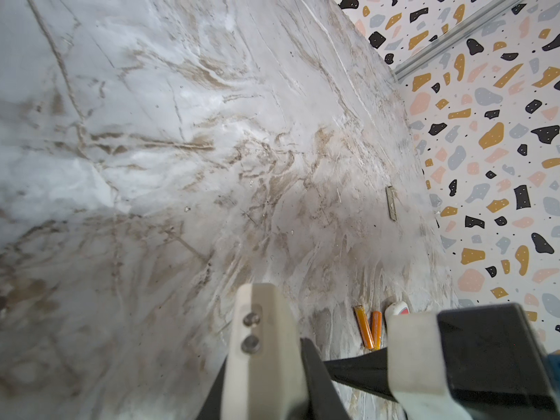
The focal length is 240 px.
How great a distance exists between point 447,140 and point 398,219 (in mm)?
413

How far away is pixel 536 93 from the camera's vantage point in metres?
0.59

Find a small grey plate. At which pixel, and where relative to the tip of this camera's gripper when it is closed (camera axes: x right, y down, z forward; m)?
(391,204), offset (0.203, -0.063, 0.341)

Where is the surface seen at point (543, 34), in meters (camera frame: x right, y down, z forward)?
(0.601, -0.375, 0.591)

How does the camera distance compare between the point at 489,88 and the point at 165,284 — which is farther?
the point at 489,88

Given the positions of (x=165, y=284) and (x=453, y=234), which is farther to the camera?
(x=453, y=234)

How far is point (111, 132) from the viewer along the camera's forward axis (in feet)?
0.44

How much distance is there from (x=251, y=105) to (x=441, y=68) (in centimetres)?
74.6

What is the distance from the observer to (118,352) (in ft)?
0.36

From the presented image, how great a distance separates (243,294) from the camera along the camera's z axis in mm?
77

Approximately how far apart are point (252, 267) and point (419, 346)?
11.7cm

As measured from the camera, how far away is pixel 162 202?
145 mm

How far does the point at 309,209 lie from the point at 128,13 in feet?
0.68

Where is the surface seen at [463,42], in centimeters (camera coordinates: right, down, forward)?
(49.5, -42.1, 68.5)

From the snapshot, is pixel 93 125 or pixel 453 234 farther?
pixel 453 234

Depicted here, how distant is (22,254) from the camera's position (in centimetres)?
9.7

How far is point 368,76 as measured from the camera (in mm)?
537

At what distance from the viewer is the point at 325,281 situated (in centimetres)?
24.2
